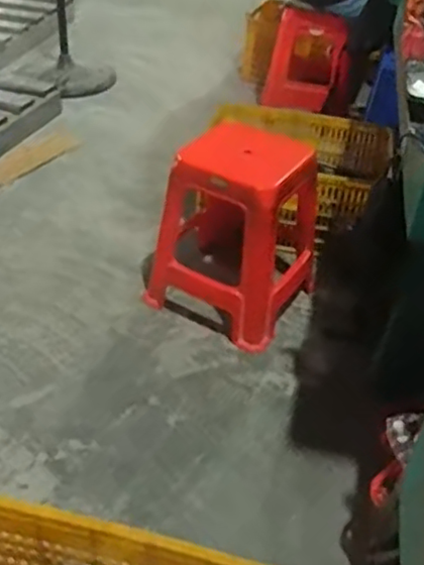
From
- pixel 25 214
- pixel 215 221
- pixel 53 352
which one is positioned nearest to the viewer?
pixel 53 352

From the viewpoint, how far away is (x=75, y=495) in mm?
1357

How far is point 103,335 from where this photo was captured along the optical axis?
5.626 ft

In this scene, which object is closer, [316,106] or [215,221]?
[215,221]

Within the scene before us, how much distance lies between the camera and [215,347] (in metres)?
1.716

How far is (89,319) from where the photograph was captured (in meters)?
1.756

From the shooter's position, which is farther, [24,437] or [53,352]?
[53,352]

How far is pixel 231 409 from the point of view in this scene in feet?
5.138

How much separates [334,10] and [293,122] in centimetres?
62.1

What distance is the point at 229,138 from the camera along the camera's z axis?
164.0 centimetres

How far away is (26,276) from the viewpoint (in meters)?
1.867

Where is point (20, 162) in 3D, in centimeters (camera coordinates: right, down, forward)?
(-69.1, -43.4, 236.8)

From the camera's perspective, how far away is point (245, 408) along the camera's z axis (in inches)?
61.77

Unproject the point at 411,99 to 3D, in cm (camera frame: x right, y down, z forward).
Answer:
(40.7, -37.4, 130.1)

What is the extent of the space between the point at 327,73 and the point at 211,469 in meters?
1.858

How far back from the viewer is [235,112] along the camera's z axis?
2327 mm

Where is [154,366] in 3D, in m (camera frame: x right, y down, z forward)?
(-0.141, 0.208, 1.654)

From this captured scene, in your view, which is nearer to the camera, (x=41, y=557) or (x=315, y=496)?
(x=41, y=557)

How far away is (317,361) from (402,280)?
370 mm

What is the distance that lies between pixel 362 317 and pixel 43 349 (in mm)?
821

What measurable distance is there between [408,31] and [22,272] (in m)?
1.278

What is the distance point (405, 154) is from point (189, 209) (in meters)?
0.914

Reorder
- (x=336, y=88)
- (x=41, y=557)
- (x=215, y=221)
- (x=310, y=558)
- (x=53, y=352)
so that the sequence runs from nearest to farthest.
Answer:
1. (x=41, y=557)
2. (x=310, y=558)
3. (x=53, y=352)
4. (x=215, y=221)
5. (x=336, y=88)
